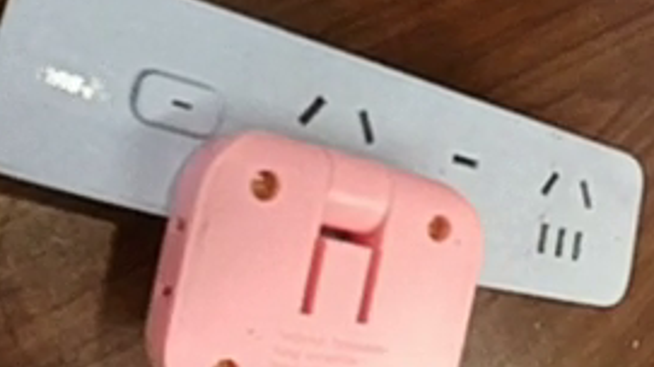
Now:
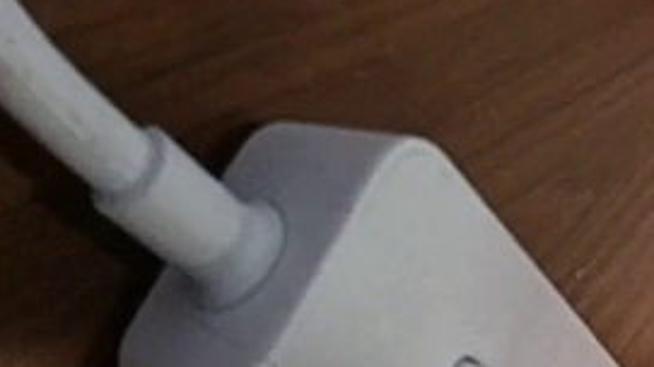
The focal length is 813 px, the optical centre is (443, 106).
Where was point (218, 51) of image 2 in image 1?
[343, 26]
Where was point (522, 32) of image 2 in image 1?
[535, 1]
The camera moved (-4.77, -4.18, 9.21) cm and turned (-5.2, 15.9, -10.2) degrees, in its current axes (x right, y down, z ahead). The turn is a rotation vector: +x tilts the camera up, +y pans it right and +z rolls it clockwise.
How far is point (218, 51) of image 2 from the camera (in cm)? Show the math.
Match in image 1: (343, 26)
Lens distortion: too large to triangulate
Estimated depth ≈ 10.0 cm
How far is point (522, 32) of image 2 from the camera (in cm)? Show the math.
Match in image 1: (535, 1)
Lens distortion: small
With the camera's turn undone = (535, 1) rotated by (5.2, -15.9, 10.2) degrees = (333, -78)
Parallax in x = 333 - 522 = -189 px
Pixels from centre = 333 - 443 = -110 px
Depth = (focal length × move right - pixels from centre × move ahead) / parallax = (813 × (-4.77) - (-110) × 9.21) / (-189) = (-3878.01 - (-1013.1)) / (-189) = -2864.91 / (-189) = 15.2 cm
